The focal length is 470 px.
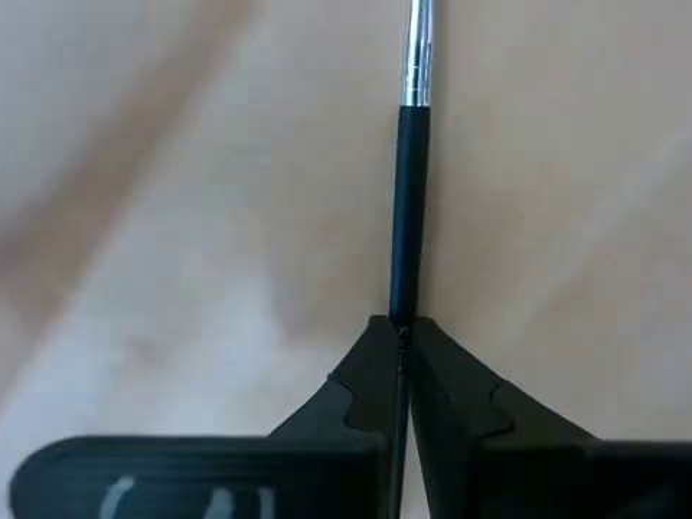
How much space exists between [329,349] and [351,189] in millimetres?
30

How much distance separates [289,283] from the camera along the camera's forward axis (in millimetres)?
81

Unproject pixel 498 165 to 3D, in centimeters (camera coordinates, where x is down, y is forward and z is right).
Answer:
(-1.5, 7.4, 2.5)

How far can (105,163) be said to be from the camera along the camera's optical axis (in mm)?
72

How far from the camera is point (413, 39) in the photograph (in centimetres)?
6.7

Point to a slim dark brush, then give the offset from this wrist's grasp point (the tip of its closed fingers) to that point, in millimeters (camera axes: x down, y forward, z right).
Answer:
[405, 188], offset (-31, -34, -5)

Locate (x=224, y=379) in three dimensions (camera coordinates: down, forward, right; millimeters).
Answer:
(22, 87, -23)

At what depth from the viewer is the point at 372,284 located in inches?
3.20

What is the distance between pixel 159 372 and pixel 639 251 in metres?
0.090

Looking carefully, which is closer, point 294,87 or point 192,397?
point 294,87

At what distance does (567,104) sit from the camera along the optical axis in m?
0.071

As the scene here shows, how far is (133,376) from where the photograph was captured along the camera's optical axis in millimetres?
86

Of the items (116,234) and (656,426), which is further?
(656,426)

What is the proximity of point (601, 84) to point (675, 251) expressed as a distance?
1.36 inches

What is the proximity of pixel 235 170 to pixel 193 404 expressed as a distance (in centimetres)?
4.6

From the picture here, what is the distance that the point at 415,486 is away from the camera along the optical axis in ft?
0.333

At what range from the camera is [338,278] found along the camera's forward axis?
8.1cm
